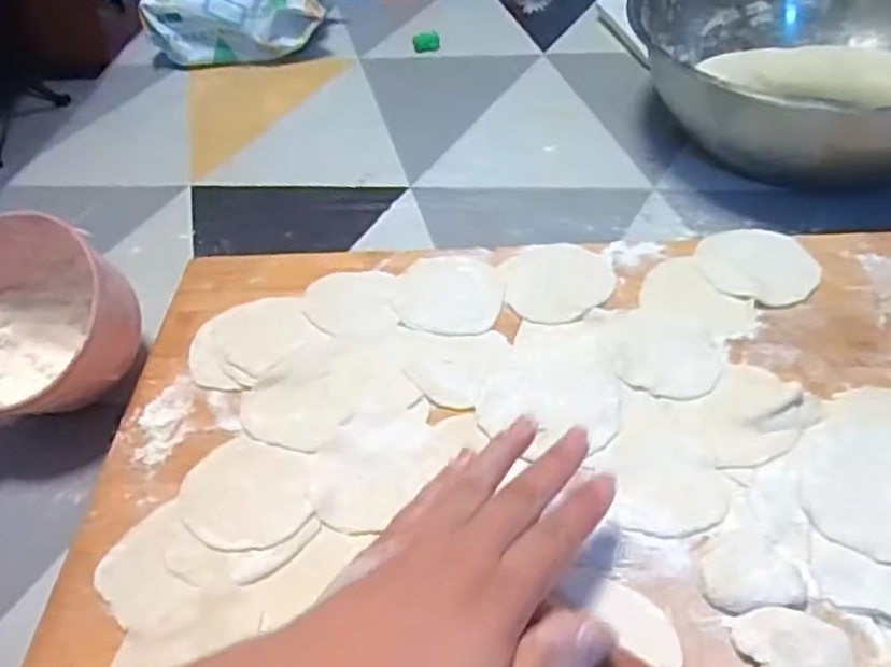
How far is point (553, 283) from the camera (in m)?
0.470
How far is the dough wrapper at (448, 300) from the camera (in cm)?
47.6
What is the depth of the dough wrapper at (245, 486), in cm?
38.8
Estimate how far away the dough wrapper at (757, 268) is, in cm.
46.7
